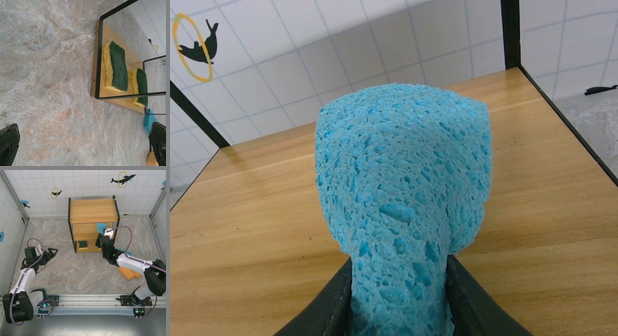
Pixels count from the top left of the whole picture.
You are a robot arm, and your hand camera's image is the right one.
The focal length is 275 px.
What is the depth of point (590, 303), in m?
0.091
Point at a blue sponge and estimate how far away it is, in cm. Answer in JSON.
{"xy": [401, 175], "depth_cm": 8.1}
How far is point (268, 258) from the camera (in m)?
0.147
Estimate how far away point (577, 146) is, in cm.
14.1
